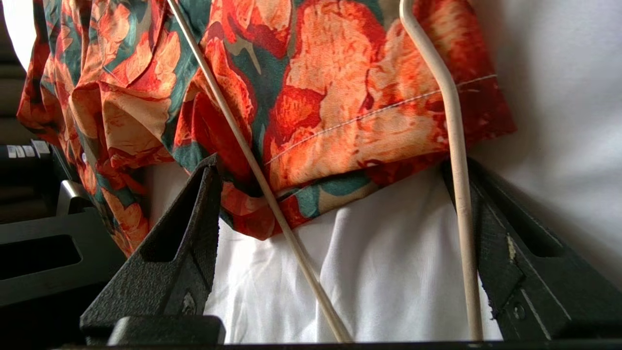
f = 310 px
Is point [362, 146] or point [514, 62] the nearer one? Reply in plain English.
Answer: I'd say point [514, 62].
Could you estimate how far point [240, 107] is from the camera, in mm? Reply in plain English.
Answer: I'd say 154 mm.
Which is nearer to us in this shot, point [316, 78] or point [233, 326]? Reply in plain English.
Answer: Point [316, 78] sits closer.
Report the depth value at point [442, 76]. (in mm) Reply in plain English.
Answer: Its depth is about 83 mm.
